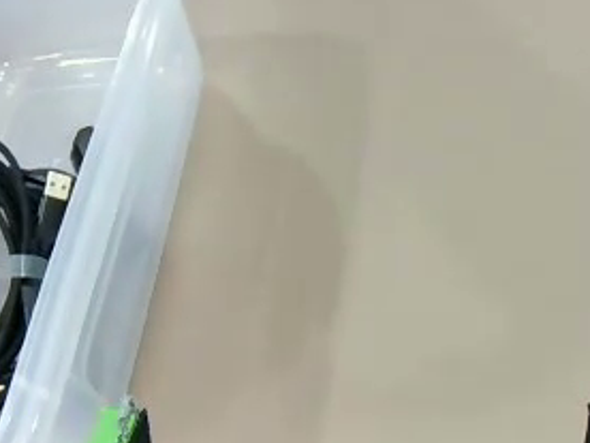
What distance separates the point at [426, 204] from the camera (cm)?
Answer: About 42.6 cm.
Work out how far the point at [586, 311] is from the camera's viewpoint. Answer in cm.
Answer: It's about 37.4 cm away.
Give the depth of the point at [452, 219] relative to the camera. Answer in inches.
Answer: Its depth is about 16.5 in.
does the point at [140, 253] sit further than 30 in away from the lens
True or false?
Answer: False.
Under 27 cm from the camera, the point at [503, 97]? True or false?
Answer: False.
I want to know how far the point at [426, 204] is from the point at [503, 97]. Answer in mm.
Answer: Somewhere around 85 mm.
